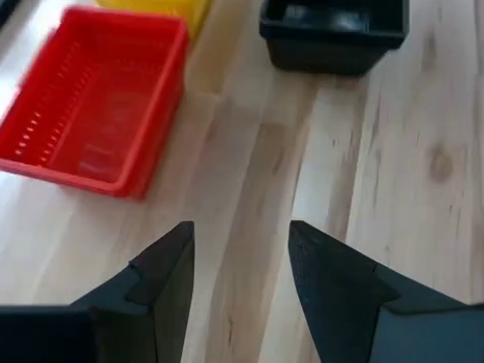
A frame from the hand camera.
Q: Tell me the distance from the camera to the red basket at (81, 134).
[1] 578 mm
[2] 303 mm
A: 2
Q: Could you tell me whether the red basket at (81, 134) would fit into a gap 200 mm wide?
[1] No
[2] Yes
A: 2
